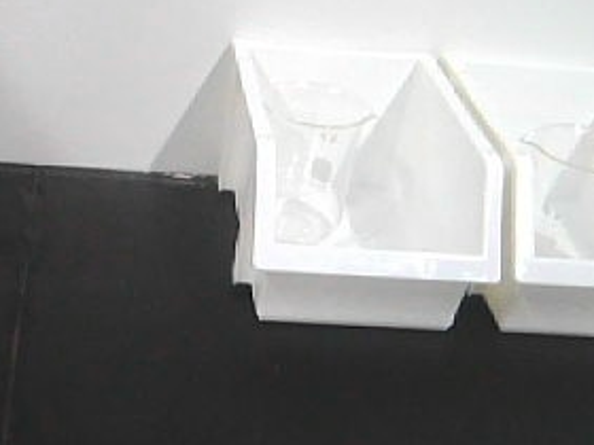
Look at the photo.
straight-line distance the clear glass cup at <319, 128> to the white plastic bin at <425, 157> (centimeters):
7.9
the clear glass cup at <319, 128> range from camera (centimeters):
75.3
